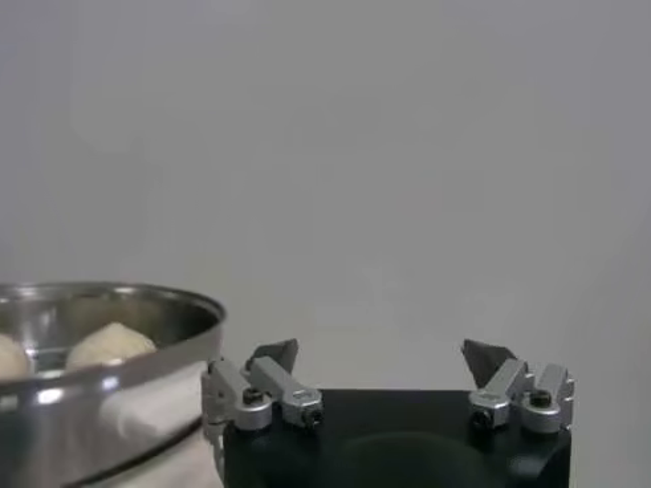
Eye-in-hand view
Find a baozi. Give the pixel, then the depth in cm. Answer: <109, 342>, 41.7cm
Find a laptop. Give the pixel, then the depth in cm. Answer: I don't see the laptop anywhere in the frame.
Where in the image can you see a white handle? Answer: I'd need a view that shows the white handle, and this one doesn't.
